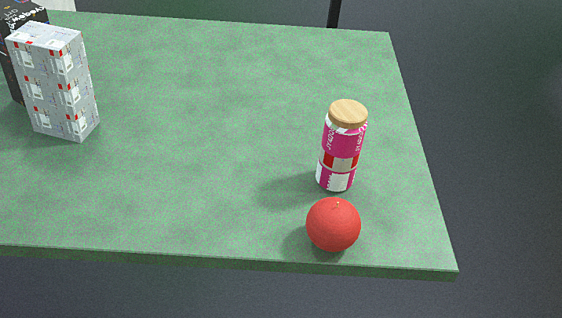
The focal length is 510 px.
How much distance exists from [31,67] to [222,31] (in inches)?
19.92

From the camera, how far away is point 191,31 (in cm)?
119.5

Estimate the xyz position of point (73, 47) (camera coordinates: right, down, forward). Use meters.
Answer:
(-0.326, -0.175, 0.796)

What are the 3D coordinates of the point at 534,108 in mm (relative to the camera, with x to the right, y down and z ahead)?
(1288, -256, 2651)

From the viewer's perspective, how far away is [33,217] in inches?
29.93

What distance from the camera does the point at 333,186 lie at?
0.834 meters

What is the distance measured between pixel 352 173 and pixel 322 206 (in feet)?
0.391

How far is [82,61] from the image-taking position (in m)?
0.831

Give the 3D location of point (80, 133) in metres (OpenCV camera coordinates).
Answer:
(-0.346, -0.045, 0.876)

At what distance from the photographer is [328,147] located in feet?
2.592

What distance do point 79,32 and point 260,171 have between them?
36.7 cm

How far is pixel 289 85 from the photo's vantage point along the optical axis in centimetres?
106.5

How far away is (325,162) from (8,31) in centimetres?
55.9

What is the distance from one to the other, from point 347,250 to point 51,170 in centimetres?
49.5

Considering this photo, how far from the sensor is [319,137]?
94.9 cm

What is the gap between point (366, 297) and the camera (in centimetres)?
175.2

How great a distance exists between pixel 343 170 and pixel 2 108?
639mm

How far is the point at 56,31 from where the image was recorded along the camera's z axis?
79.9 centimetres

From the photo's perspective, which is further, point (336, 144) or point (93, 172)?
point (93, 172)
